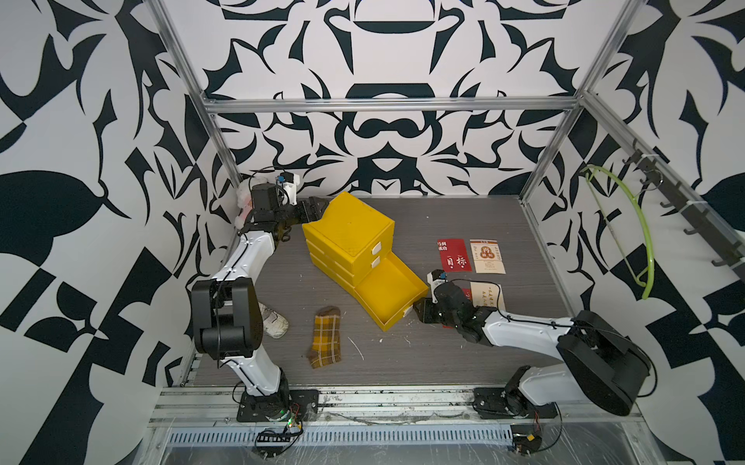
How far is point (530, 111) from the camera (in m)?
0.985
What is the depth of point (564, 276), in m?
1.038
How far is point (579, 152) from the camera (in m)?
0.963
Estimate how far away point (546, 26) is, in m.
1.088
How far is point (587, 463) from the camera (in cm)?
68.3
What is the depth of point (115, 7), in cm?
65.9
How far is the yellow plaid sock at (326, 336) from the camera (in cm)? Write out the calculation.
Real span ≈ 8.4 cm
Edge pixels: (312, 337), (341, 336)
Span in pixels = √((341 − 312)² + (337 − 336)²) = 29 px
Focal length ≈ 290 px
Depth = focal length × real span ÷ span in pixels = 290 × 8.4 ÷ 29 = 84.0 cm
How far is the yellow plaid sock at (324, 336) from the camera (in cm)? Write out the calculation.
Real span ≈ 16.9 cm
Edge pixels: (323, 306), (325, 365)
Span in pixels = √((325 − 323)² + (365 − 306)²) = 59 px
Depth = focal length × real span ÷ span in pixels = 290 × 16.9 ÷ 59 = 83.1 cm
